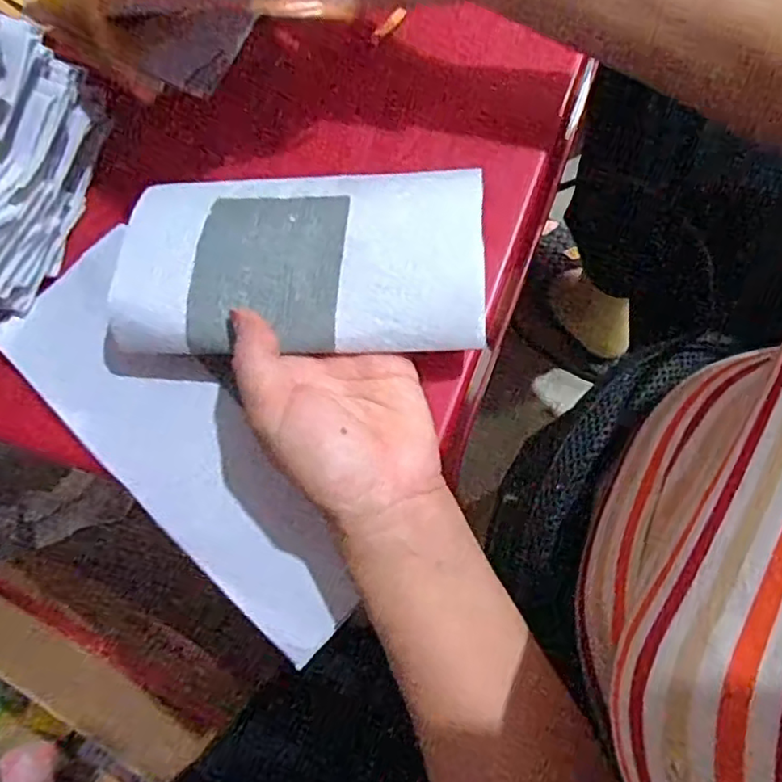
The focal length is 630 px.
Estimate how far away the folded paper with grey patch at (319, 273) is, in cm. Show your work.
Endpoints: (111, 276), (484, 259)
Physical size ≈ 18.8 cm
Apparent size = √((484 - 111)² + (276 - 259)²) = 373 px
Distance = focal length · physical size / apparent size = 630 · 18.8 / 373 = 31.8 cm
